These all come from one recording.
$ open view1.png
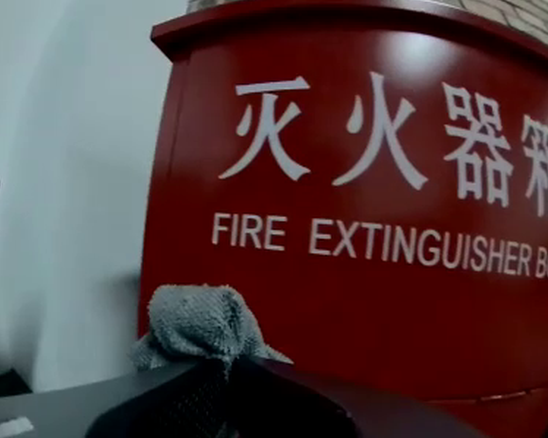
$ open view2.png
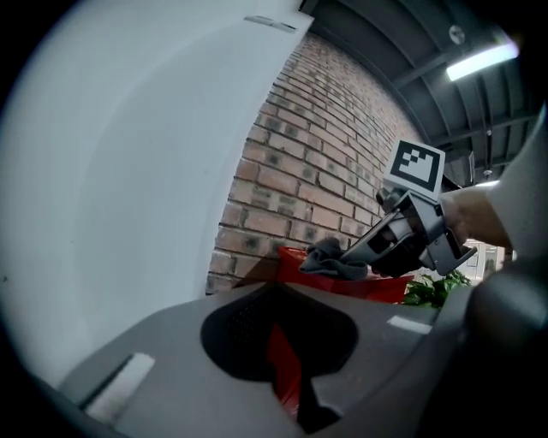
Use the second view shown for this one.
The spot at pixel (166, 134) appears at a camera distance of 157 millimeters.
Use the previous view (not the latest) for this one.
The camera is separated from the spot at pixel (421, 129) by 108 millimeters.
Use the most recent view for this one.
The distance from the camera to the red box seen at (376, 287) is 167 millimeters.
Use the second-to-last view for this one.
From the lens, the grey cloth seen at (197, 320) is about 88 millimeters away.
